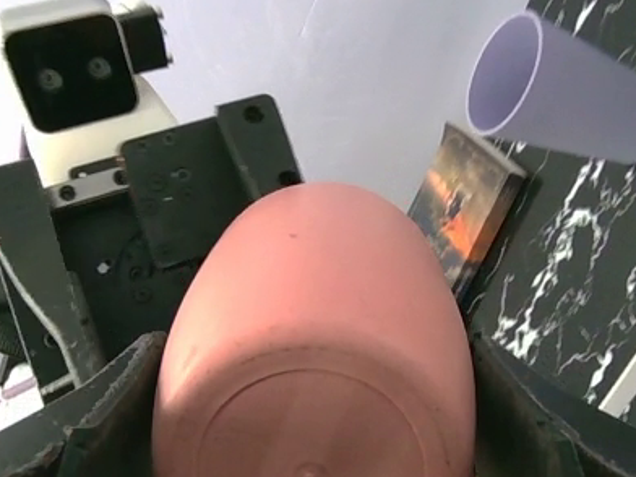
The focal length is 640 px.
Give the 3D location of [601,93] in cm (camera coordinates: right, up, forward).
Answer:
(19.1, 9.8, 42.7)

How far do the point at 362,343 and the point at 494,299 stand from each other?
0.541 metres

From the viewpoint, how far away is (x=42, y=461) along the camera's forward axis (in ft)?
0.246

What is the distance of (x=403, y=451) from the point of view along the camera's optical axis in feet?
0.328

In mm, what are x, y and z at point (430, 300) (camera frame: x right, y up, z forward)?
(21, -12, 117)

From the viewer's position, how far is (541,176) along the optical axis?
1.920ft

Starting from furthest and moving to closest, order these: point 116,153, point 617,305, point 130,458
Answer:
1. point 617,305
2. point 116,153
3. point 130,458

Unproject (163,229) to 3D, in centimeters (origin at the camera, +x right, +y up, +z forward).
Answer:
(-5.5, 0.3, 22.9)

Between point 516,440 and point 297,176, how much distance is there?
0.138 m

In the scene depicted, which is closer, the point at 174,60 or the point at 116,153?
the point at 116,153

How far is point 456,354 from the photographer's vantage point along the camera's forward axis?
0.110m

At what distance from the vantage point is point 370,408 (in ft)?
0.323

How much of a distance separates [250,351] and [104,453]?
0.025m

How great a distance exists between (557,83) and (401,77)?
1.100 ft

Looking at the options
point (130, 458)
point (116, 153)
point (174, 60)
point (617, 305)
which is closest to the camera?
point (130, 458)

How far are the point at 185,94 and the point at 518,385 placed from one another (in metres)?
0.656

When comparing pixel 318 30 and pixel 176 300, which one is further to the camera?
pixel 318 30

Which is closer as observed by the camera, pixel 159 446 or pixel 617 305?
pixel 159 446

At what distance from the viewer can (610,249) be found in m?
0.478

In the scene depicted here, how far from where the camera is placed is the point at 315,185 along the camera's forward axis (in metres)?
0.157

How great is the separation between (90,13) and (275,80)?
49.6cm

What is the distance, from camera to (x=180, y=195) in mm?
233

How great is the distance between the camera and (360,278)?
11.3 centimetres
